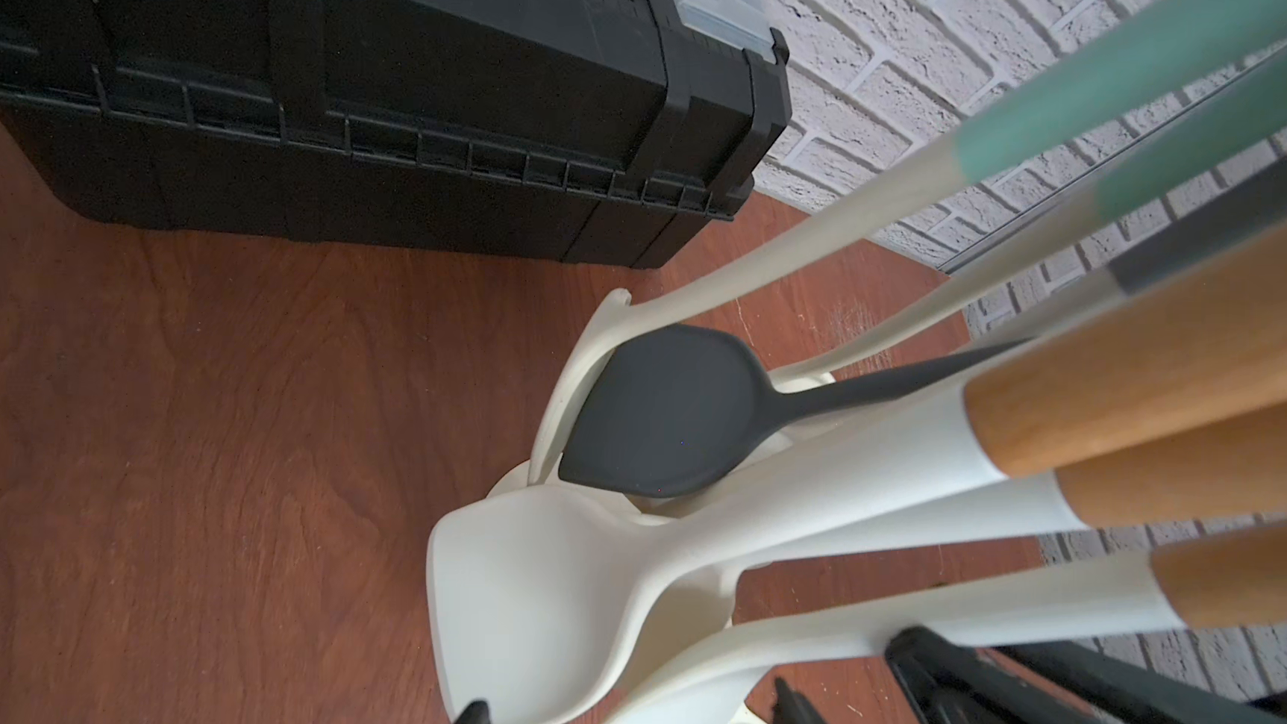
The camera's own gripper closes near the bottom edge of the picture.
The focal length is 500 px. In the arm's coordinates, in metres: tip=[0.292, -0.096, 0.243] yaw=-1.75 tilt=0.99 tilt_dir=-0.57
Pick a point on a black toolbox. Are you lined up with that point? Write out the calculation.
Black toolbox: at (500, 110)
Going straight down, the gripper lands at: (430, 684)
Gap right in the image ≈ -0.029 m (as if seen from straight overhead; perspective puts the point's pixel right of the landing spot)
Gap up in the image ≈ 0.255 m
Image right, in the arm's axes = (cos(yaw), sin(yaw)) = (cos(-1.75), sin(-1.75)) = (-0.178, -0.984)
Image up, in the arm's axes = (-sin(yaw), cos(yaw)) = (0.984, -0.178)
Move = gap right × image right + gap up × image up = -0.029 × (-0.178, -0.984) + 0.255 × (0.984, -0.178) = (0.256, -0.017) m
Goal = tip + move = (0.292, -0.096) + (0.256, -0.017) = (0.548, -0.113) m
Distance to move = √(0.256² + (-0.017)²) = 0.257 m
Lined up (within 0.02 m)? 0.257 ≥ 0.02, so no
